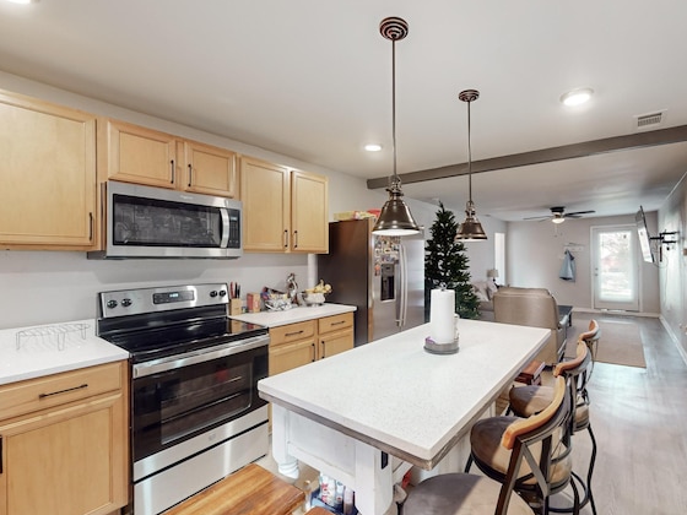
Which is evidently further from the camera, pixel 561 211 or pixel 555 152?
pixel 561 211

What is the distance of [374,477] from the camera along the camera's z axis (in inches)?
42.2

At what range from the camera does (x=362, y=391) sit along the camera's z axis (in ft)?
4.33

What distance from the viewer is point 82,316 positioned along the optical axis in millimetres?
2266

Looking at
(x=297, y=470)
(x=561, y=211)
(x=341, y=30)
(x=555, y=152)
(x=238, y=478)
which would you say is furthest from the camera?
(x=561, y=211)

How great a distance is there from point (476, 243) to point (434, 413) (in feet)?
23.8

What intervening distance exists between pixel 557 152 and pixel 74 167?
3760mm

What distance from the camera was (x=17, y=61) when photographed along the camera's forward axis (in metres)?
1.89

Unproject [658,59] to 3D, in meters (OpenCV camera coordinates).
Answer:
(1.65, -1.04, 1.85)

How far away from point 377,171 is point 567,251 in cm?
716

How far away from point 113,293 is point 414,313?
288 cm

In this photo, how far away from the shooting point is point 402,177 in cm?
442

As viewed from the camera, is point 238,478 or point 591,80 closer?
point 238,478

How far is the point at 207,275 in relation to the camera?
2916mm

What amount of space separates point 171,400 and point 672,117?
3.90 m

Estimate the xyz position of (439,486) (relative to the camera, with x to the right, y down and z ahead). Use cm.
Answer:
(33, 79, 123)

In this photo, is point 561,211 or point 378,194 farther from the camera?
point 561,211

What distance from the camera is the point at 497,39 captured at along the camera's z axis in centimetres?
170

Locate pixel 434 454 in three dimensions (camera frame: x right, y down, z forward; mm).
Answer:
(244, 525, 944)

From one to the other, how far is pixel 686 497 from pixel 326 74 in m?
3.19

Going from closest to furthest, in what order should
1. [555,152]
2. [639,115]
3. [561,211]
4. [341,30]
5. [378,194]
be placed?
[341,30]
[639,115]
[555,152]
[378,194]
[561,211]

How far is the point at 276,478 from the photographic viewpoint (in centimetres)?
96

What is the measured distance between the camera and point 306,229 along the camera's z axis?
10.9 ft
